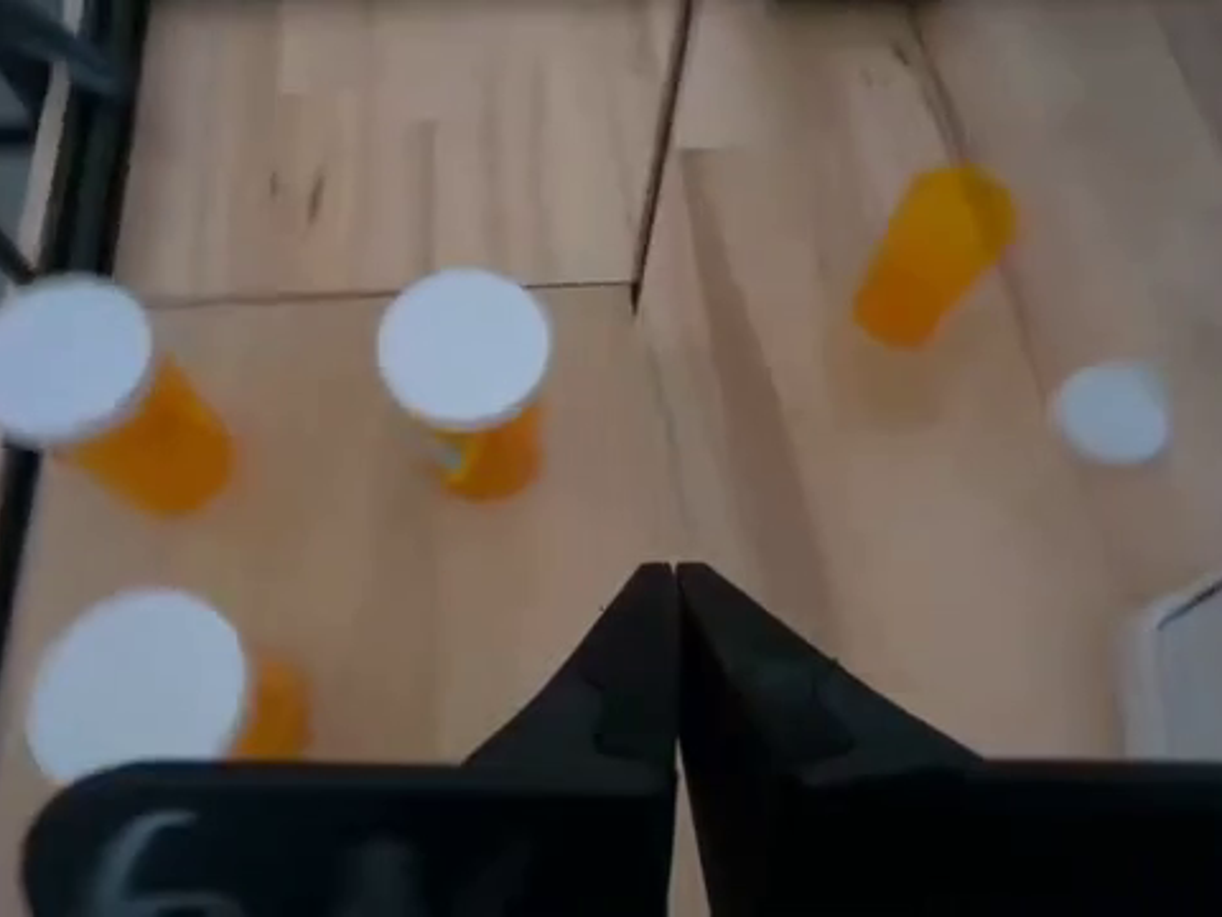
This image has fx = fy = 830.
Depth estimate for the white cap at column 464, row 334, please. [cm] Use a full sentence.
The distance from the camera to the white cap at column 464, row 334 is 21 centimeters.

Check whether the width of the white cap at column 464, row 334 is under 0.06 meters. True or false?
True.

